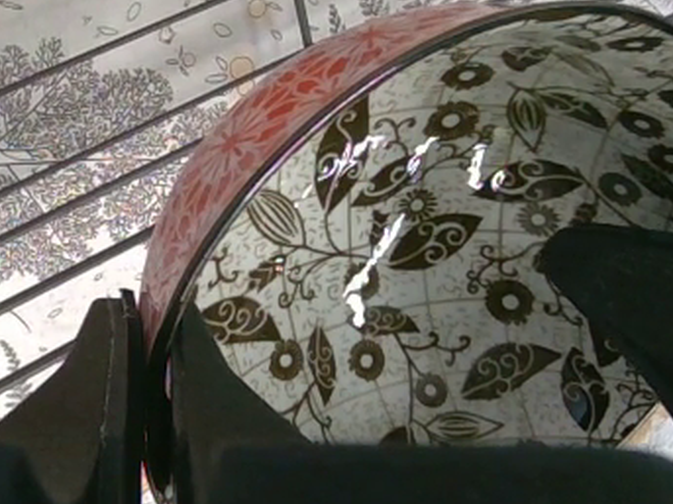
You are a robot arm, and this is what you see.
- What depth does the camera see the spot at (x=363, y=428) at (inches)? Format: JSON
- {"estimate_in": 7.7}
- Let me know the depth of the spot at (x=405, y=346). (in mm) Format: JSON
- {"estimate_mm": 197}
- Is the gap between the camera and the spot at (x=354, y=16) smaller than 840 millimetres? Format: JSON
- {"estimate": true}
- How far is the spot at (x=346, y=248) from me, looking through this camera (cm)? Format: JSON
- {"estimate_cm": 18.9}
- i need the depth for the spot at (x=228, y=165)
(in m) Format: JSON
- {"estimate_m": 0.124}
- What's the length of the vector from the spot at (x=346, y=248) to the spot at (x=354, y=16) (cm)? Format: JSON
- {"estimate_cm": 19.3}
